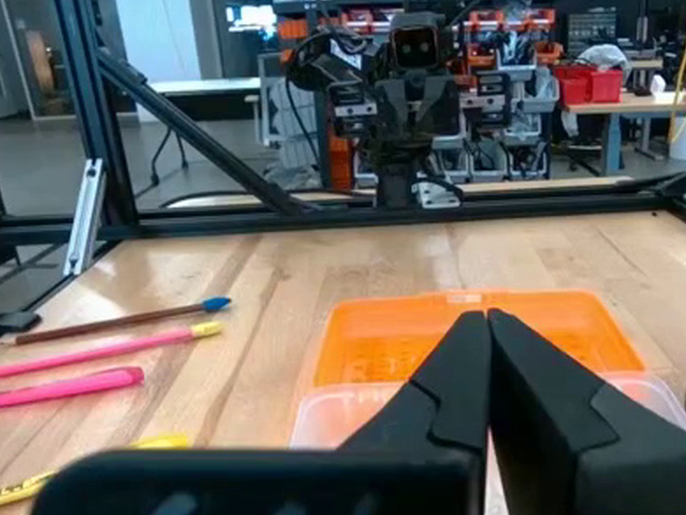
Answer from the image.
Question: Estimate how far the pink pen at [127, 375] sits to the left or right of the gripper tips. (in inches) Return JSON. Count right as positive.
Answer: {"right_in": -9.3}

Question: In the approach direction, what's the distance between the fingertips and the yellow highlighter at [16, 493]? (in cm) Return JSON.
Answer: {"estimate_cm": 14.9}

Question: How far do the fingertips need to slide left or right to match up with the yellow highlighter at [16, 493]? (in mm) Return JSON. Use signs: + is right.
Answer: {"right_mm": -243}

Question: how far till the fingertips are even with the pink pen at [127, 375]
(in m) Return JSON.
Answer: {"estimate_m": 0.262}

